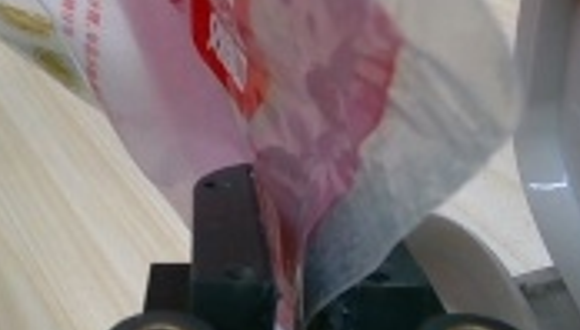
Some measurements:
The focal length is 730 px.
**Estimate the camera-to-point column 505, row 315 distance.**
Approximately 0.145m.

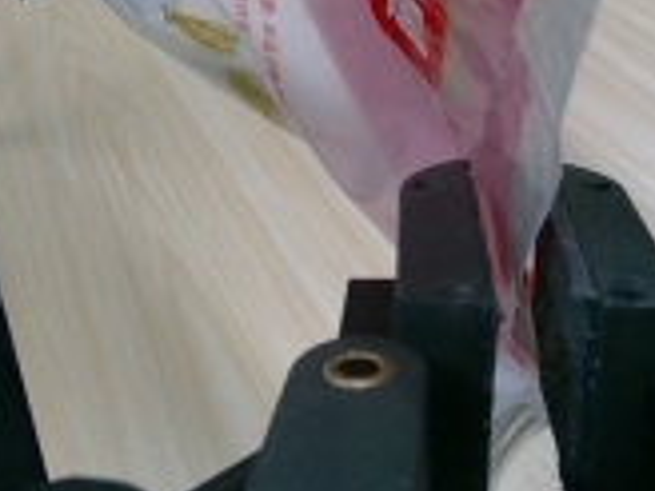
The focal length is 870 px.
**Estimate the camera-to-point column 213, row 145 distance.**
Approximately 0.390m.

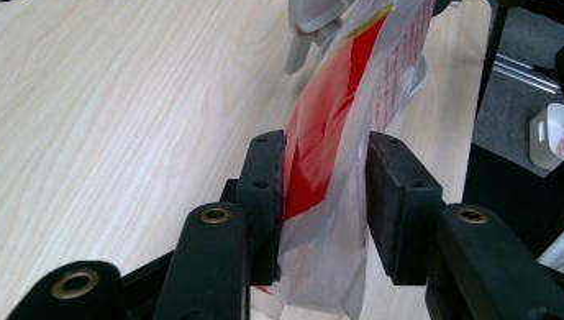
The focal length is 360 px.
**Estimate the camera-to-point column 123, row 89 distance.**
Approximately 0.347m.

